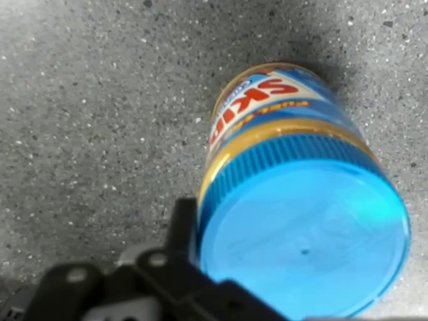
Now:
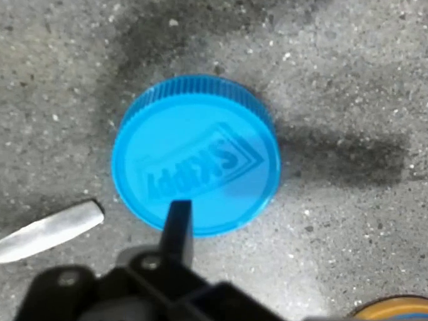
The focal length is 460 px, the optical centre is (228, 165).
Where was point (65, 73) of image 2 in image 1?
out of view
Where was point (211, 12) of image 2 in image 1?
out of view
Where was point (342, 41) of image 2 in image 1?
out of view
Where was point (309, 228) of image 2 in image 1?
[148, 1]
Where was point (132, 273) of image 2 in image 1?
on the gripper
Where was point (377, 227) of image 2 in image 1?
out of view
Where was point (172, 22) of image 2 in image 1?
out of view
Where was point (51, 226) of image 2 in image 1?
out of view
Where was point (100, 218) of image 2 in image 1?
out of view
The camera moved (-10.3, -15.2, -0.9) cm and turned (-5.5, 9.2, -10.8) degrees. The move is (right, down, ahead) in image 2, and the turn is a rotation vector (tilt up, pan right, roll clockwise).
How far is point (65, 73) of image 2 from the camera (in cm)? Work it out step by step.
In image 1: out of view, so can't triangulate
Depth by eye ≈ 19.1 cm
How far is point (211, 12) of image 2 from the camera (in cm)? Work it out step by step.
In image 1: out of view, so can't triangulate
Depth by eye ≈ 18.2 cm
